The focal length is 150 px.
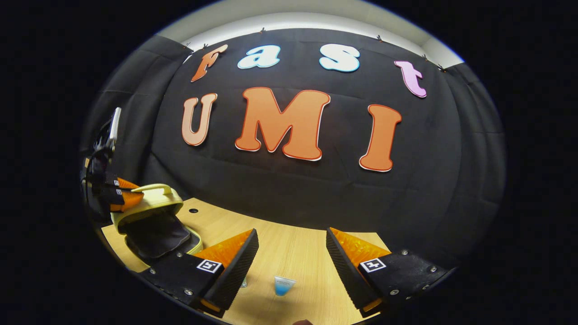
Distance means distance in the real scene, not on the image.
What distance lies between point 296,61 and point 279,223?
34.22 inches

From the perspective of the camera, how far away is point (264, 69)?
0.521 m

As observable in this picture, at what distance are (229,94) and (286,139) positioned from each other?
39.2 centimetres

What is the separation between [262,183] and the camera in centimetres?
60.5

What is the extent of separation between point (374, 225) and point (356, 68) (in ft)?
2.684

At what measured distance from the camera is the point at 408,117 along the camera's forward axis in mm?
425

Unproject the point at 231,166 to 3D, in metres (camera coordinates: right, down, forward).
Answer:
(-0.265, 0.001, 0.616)

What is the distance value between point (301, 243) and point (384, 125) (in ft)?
2.069

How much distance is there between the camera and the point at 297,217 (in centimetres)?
62.3

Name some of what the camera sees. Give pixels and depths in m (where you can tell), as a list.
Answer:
- suitcase [153,221]
- table [293,253]: 0.452 m
- blue tube [283,285]

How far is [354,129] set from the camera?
1.614 feet

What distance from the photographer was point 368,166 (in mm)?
507

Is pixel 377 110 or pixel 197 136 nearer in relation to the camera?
pixel 377 110

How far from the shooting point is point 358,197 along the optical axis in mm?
543

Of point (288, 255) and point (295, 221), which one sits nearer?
point (288, 255)

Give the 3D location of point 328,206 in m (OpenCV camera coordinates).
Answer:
(0.157, 0.191, 0.576)

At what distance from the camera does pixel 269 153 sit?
569mm
